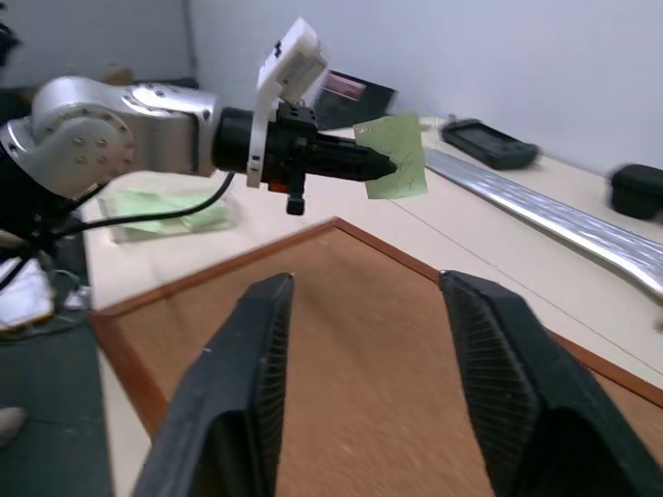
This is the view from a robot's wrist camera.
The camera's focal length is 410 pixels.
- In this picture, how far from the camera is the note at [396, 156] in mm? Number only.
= 334
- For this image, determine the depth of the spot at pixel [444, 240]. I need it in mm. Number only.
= 483
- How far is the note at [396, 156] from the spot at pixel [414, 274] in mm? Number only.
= 130
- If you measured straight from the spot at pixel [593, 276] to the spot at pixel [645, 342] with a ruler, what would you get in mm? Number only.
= 98
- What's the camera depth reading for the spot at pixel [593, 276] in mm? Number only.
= 427
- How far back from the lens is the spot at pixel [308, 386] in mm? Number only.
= 289
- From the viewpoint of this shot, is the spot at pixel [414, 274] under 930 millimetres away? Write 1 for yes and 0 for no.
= 1
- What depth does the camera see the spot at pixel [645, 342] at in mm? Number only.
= 343
